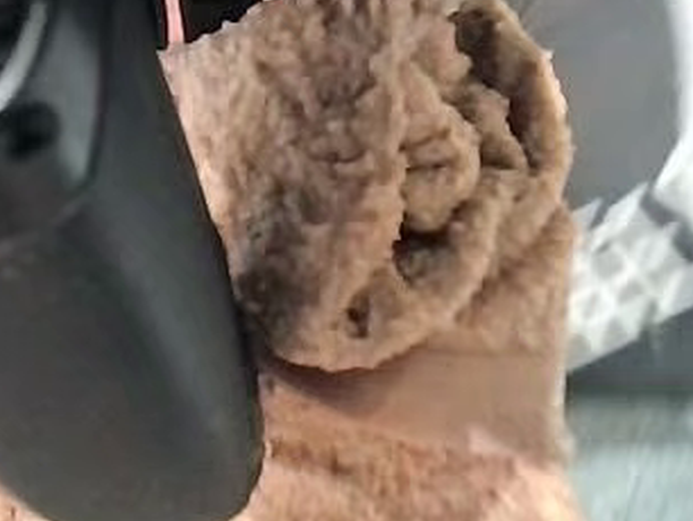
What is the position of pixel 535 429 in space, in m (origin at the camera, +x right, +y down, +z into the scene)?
(0.024, 0.021, 0.095)

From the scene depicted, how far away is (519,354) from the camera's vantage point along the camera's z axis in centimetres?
9.5

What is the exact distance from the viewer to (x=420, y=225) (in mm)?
76

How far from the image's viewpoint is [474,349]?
9.4 cm

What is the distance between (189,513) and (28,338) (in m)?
0.034

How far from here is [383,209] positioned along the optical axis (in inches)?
2.80

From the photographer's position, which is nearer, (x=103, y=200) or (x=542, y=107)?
(x=103, y=200)

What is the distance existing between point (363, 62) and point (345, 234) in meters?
0.018

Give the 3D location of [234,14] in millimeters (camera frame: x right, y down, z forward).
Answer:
(-15, -34, 90)

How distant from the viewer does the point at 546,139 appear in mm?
79

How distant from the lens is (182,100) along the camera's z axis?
0.079m

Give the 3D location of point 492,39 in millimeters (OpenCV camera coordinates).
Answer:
(16, -24, 75)

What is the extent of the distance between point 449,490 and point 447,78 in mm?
53

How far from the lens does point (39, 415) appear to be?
63 millimetres

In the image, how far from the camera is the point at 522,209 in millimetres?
81

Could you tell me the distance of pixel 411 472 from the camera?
0.095 metres

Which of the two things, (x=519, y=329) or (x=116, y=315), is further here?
(x=519, y=329)

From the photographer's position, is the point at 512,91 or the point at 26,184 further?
the point at 512,91

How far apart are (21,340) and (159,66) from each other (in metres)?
0.028

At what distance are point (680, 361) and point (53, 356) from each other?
0.407 ft
